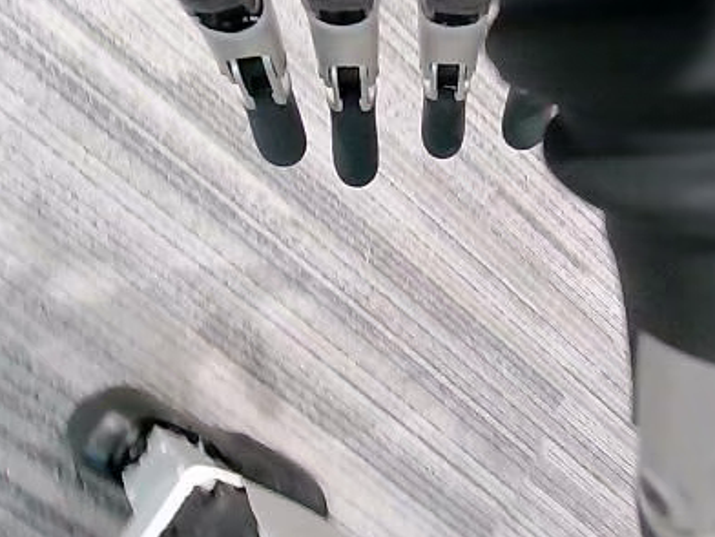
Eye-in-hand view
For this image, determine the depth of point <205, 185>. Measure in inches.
Approximately 16.3 inches
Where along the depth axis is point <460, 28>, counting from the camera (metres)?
Approximately 0.130 metres
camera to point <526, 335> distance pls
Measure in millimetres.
Approximately 473 millimetres
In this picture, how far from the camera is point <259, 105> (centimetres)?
Approximately 14.4 centimetres
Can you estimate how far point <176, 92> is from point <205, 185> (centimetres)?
Approximately 7.2 centimetres
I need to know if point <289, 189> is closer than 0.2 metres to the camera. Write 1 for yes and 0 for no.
0
